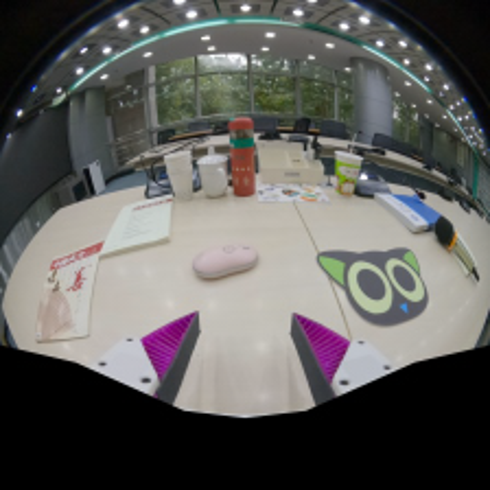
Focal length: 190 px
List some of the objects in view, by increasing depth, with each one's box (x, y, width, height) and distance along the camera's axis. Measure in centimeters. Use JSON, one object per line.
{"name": "cat face mouse pad", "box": [317, 247, 112, 79], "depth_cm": 24.8}
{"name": "pink computer mouse", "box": [192, 245, 66, 33], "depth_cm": 29.1}
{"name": "red thermos bottle", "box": [228, 118, 28, 79], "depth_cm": 42.2}
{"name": "pale green notebook", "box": [101, 197, 72, 59], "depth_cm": 43.0}
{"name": "white mug", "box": [197, 155, 31, 42], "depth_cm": 47.1}
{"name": "colorful sticker sheet", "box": [258, 184, 72, 19], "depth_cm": 54.3}

